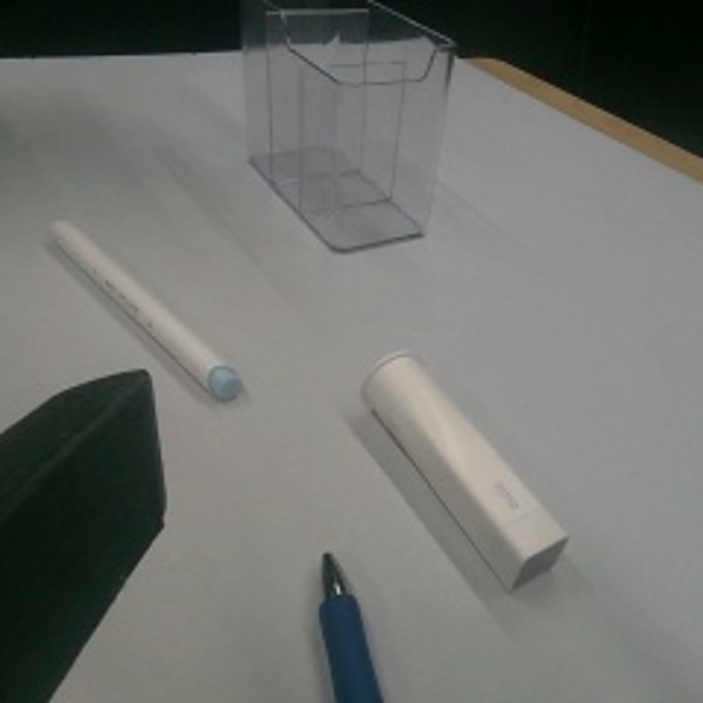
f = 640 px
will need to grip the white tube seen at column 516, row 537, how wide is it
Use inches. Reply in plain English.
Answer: Edge to edge, the white tube seen at column 516, row 537 spans 1 in.
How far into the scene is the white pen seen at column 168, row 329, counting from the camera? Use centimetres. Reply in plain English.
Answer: The camera sees the white pen seen at column 168, row 329 at a depth of 25 cm.
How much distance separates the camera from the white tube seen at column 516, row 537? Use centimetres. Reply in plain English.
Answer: In this image, the depth of the white tube seen at column 516, row 537 is roughly 19 cm.
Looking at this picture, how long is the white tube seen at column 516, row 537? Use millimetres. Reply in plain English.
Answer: Measured along its longest side, the white tube seen at column 516, row 537 is about 89 mm.
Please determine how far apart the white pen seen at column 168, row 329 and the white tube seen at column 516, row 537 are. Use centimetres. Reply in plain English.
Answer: A string stretched from the white pen seen at column 168, row 329 to the white tube seen at column 516, row 537 would measure 16 cm.
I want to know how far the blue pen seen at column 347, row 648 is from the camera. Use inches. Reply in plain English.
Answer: The depth of the blue pen seen at column 347, row 648 is 6 in.
